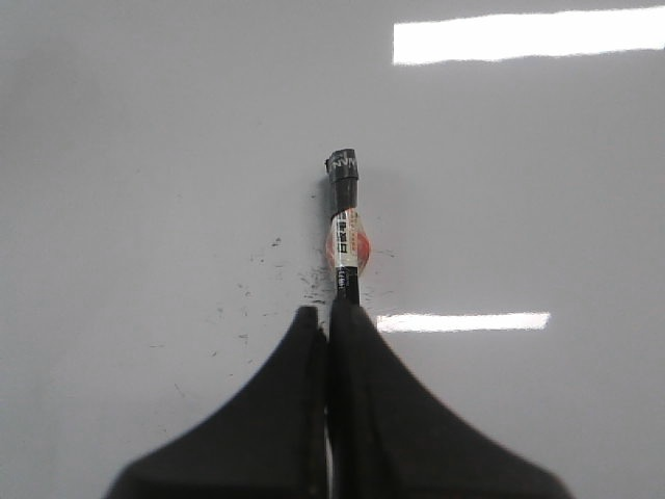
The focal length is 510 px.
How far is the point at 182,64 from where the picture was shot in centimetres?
38.3

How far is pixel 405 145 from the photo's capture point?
1.193 feet

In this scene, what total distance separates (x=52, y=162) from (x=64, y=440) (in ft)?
0.61

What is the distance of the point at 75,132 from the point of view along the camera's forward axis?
0.37 metres

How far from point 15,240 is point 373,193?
24.8cm

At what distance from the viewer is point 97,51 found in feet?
1.27

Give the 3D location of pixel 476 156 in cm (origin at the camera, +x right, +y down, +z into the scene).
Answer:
(10.1, -4.9, 36.0)

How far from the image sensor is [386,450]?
6.4cm

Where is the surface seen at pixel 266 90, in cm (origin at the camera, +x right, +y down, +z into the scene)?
(-4.9, -10.0, 37.6)

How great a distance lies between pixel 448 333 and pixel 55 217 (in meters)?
0.28

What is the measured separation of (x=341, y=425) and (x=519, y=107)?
32.9 cm

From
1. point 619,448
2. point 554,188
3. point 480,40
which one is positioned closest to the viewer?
point 619,448

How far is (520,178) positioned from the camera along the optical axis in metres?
0.36

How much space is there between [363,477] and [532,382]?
11.47 inches

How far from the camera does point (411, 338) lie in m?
0.33

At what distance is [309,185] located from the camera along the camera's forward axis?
35.8 centimetres

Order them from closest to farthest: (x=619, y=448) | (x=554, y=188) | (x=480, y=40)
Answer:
(x=619, y=448), (x=554, y=188), (x=480, y=40)

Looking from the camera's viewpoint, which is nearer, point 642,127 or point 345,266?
point 345,266

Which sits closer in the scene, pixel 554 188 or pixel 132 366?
pixel 132 366

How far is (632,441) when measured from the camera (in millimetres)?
314

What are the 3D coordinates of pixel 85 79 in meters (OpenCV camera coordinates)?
(-0.184, -0.109, 0.382)

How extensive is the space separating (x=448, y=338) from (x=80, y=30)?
35.3 centimetres

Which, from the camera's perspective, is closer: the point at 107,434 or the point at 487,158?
the point at 107,434
